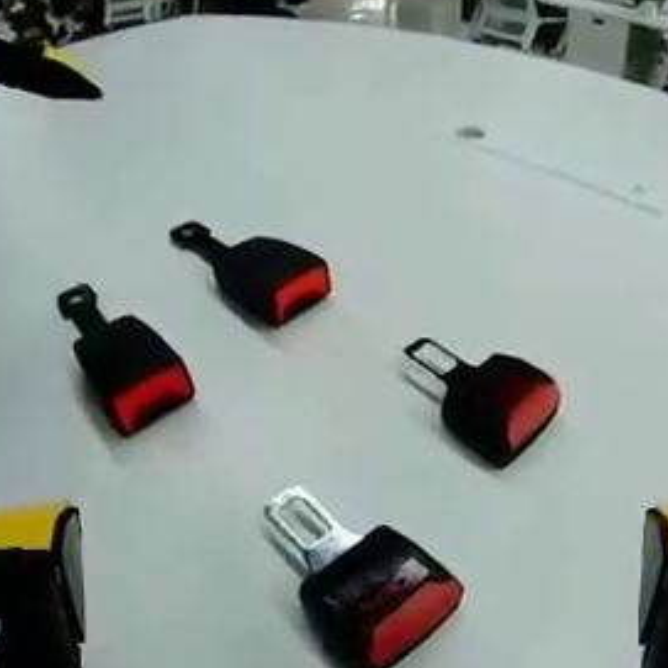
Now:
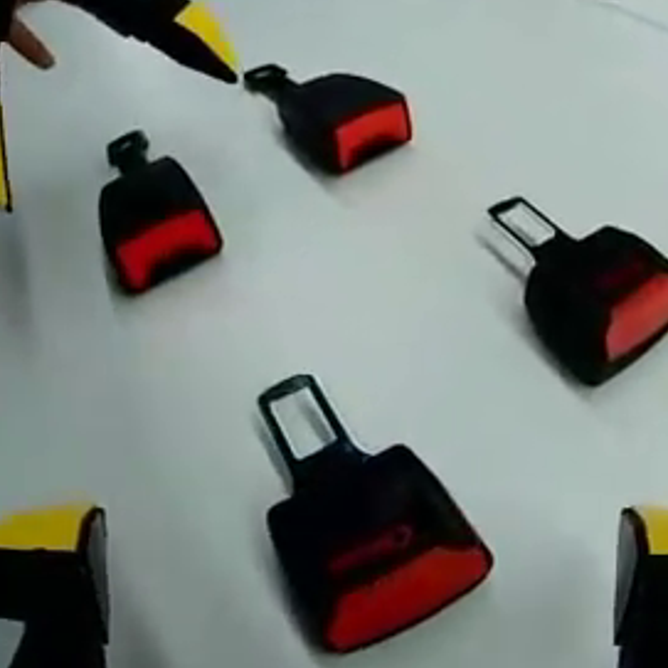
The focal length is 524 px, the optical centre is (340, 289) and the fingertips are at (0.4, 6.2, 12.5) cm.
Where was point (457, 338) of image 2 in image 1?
[395, 449]
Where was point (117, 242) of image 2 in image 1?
[109, 394]
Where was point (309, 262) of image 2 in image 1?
[268, 402]
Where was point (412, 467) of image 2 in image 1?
[396, 537]
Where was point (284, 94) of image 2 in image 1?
[217, 256]
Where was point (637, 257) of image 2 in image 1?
[522, 374]
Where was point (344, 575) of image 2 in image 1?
[369, 615]
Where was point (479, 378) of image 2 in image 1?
[418, 475]
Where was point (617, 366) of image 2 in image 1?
[516, 452]
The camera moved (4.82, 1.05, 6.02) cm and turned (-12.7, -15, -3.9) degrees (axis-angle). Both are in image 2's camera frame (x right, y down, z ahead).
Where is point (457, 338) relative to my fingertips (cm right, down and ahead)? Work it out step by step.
Match in image 1: (395, 449)
Lens distortion: small
With the camera's turn undone = (395, 449) rotated by (12.7, 15, 3.9) degrees = (528, 342)
Shift in x = 528 - 457 = 71 px
Pixels from centre = 528 - 340 = 188 px
Depth = (focal length · move right - pixels from centre · move ahead) / shift = (524 · 4.82 - 188 · 6.02) / 71 = (2525.68 - 1131.76) / 71 = 1393.92 / 71 = 19.6 cm
Right of the camera = (x - centre x) · depth / focal length = (457 - 340) · 19.6 / 524 = 4.4 cm
Down from the camera = (y - centre y) · depth / focal length = (338 - 289) · 19.6 / 524 = 1.8 cm
From the fingertips = (right, down, depth) - fingertips = (4.4, 1.8, 19.6) - (0.4, 6.2, 12.5) = (4.0, -4.4, 7.1) cm
Between the fingers? no
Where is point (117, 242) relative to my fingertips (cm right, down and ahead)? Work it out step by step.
Match in image 1: (109, 394)
Lens distortion: significant, but it mostly cancels in the depth
With the camera's turn undone = (109, 394) rotated by (12.7, 15, 3.9) degrees = (259, 263)
Shift in x = 259 - 117 = 142 px
Pixels from centre = 259 - 340 = -81 px
Depth = (focal length · move right - pixels from centre · move ahead) / shift = (524 · 4.82 - (-81) · 6.02) / 142 = (2525.68 - (-487.62)) / 142 = 3013.3 / 142 = 21.2 cm
Right of the camera ≈ -9.7 cm
Down from the camera ≈ -2.0 cm
From the fingertips = (right, down, depth) - fingertips = (-9.7, -2.0, 21.2) - (0.4, 6.2, 12.5) = (-10.1, -8.2, 8.7) cm
Between the fingers? no
